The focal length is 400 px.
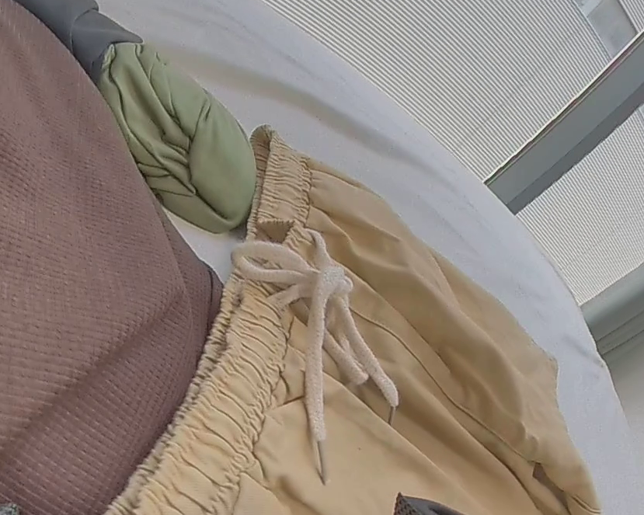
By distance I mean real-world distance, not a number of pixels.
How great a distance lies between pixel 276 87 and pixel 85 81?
30.5 centimetres

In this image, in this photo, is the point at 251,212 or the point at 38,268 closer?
the point at 38,268

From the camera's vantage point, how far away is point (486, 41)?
46.01 inches

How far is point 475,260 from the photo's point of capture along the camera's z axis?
57.2 centimetres

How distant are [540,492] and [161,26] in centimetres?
52.2

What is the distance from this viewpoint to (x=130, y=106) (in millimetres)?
189

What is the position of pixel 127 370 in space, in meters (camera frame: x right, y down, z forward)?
(-0.057, 0.034, 0.107)

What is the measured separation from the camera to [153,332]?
0.12 meters

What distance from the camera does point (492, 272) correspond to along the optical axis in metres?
0.61

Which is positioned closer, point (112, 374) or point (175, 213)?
point (112, 374)

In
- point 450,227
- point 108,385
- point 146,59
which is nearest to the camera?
point 108,385

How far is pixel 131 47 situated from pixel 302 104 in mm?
280

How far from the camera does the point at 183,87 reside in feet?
0.70

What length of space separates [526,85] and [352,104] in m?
0.95

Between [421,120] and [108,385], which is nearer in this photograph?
[108,385]

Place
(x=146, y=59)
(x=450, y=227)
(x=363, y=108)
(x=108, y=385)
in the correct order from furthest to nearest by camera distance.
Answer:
1. (x=363, y=108)
2. (x=450, y=227)
3. (x=146, y=59)
4. (x=108, y=385)

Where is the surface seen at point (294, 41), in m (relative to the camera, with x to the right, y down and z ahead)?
(-0.034, -0.401, 0.717)

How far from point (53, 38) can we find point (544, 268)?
1254 mm

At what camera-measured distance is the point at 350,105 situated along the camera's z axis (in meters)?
0.62

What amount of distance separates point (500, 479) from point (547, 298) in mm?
741

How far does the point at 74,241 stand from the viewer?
0.360ft

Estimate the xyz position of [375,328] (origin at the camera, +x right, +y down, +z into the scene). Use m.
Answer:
(0.030, 0.038, 0.221)

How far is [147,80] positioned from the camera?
0.20 m
